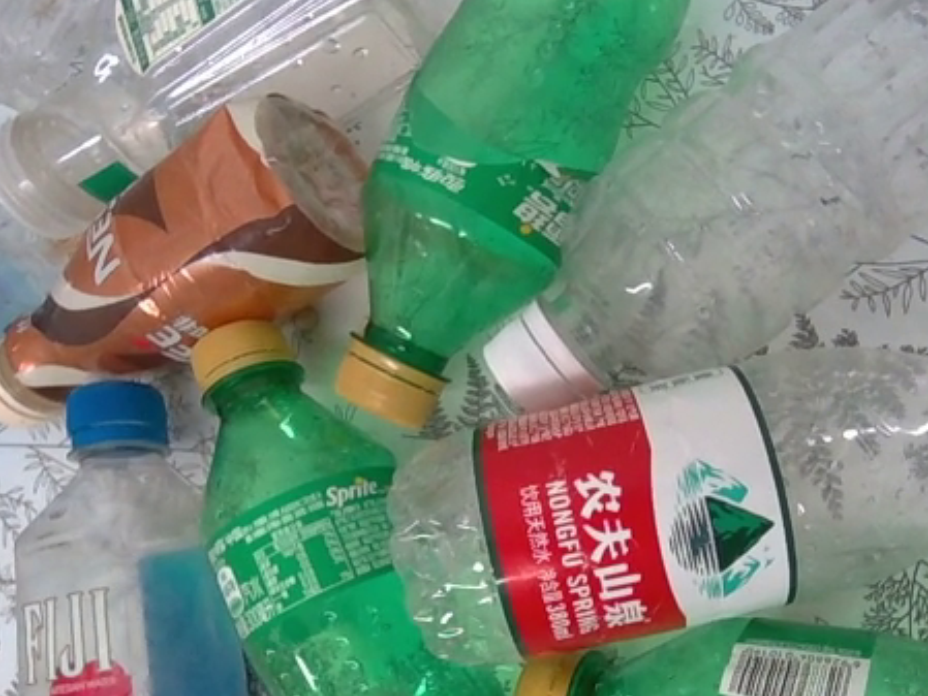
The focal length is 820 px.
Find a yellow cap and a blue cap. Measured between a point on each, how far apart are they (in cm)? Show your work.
Yellow cap: pixel (377, 383), depth: about 23.1 cm
Blue cap: pixel (106, 409), depth: about 26.2 cm
Offset across the image: about 9.5 cm
Depth offset = 26.2 - 23.1 = 3.1 cm
Straight-line distance = sqrt(offset across the image^2 + depth offset^2) = sqrt(9.5^2 + 3.1^2) = 10.0 cm
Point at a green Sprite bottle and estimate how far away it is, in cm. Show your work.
Location: (526, 87)
Edge pixels: (398, 120), (570, 208)
Size in the image = sqrt((570 - 398)^2 + (208 - 120)^2) = 193 px
True size: about 5.2 cm
Distance = focal length * true size / size in the image = 820 * 5.2 / 193 = 22.1 cm
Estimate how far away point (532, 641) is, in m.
0.188
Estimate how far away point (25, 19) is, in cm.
31.7
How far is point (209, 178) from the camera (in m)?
0.232
